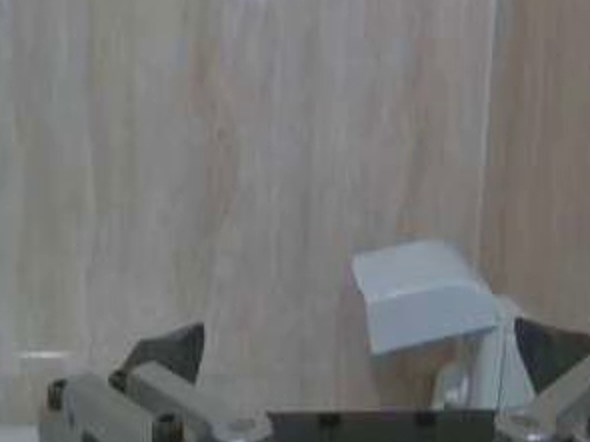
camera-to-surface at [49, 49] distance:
60.8 cm
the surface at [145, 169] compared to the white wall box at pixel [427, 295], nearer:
the white wall box at pixel [427, 295]
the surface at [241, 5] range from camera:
62.4 cm
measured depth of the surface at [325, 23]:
64.0 cm
